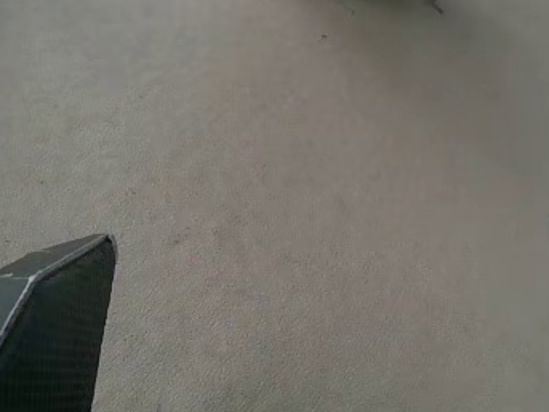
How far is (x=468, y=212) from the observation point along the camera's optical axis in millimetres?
175

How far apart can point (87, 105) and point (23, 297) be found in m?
0.11

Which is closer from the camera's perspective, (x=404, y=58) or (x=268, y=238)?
(x=268, y=238)

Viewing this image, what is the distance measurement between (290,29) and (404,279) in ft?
0.32

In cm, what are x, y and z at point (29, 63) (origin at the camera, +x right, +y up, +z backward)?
(-6.7, 3.9, -17.4)

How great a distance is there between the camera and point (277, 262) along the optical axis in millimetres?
152

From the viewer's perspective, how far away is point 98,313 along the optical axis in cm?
9.2

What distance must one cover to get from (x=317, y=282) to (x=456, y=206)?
2.02 inches

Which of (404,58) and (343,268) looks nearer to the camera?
(343,268)

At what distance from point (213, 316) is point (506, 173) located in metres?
0.10

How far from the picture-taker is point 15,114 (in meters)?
0.16

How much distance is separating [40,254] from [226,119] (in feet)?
0.32

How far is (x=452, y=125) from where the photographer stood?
0.20 meters

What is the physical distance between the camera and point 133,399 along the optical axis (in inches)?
4.85

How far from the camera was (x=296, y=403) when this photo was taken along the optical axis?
0.13 m

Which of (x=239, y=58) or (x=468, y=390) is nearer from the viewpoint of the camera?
(x=468, y=390)

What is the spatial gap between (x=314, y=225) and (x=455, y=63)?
9.5cm

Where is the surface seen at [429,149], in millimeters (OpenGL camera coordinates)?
(46, 17, -189)

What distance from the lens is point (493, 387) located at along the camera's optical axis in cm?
14.3

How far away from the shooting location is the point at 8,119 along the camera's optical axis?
16.0cm

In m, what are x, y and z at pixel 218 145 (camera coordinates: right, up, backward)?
(-0.015, 0.016, -0.172)
